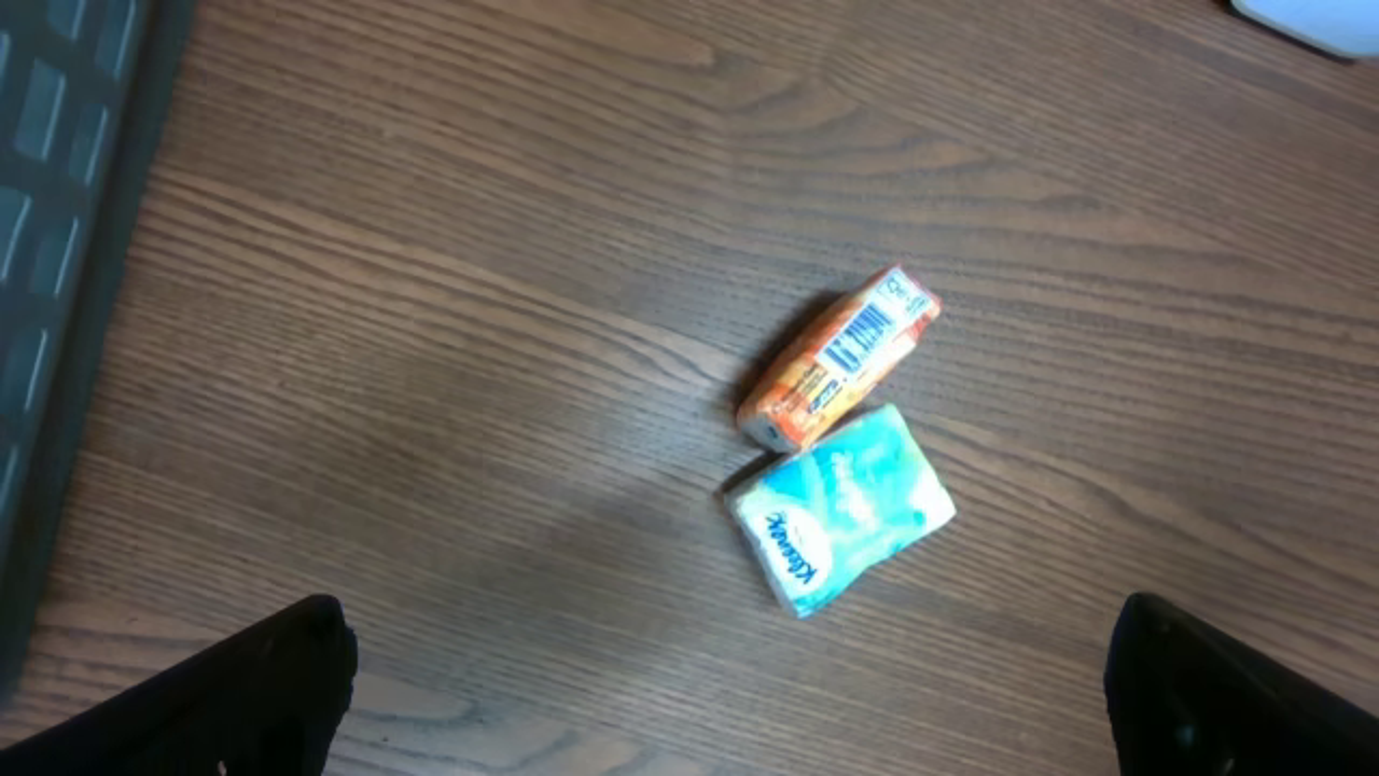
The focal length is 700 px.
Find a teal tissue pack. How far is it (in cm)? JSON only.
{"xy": [850, 499], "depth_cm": 26.3}
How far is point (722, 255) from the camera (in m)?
0.29
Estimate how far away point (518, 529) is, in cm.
27.6
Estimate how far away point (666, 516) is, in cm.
28.4
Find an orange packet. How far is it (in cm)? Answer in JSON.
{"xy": [854, 343], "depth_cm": 24.6}
